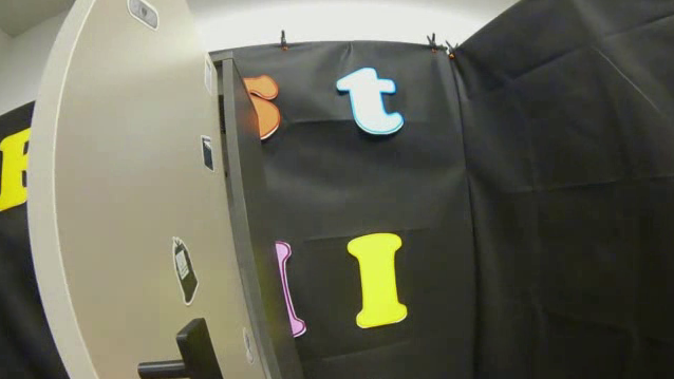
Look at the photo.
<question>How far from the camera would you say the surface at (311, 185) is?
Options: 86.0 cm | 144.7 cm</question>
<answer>86.0 cm</answer>
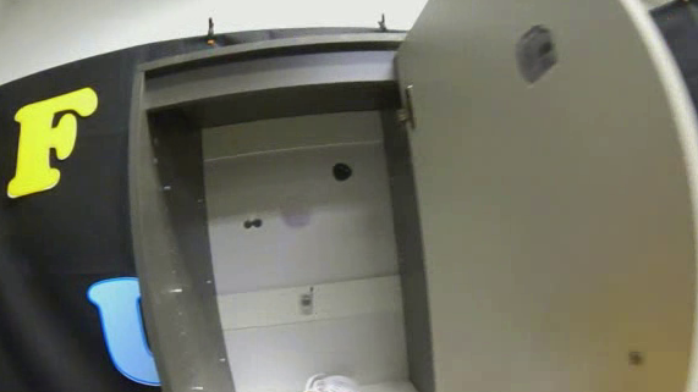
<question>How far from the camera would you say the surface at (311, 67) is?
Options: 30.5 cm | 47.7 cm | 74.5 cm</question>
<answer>47.7 cm</answer>
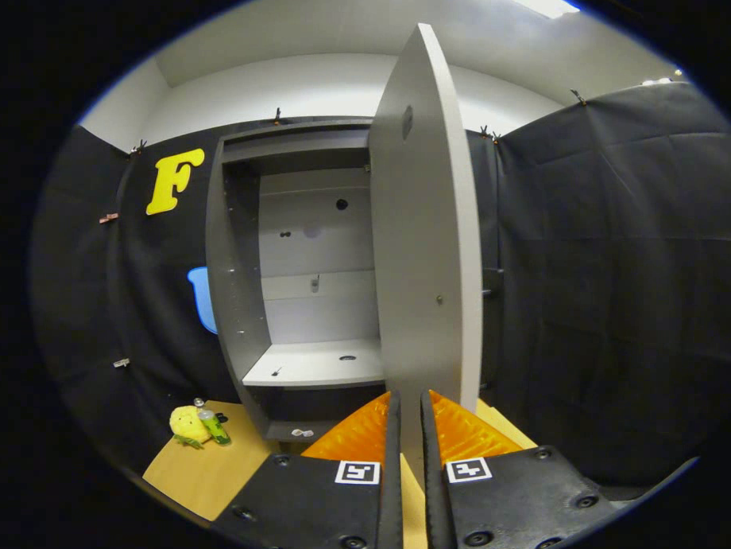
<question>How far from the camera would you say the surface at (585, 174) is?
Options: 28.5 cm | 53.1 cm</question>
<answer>53.1 cm</answer>
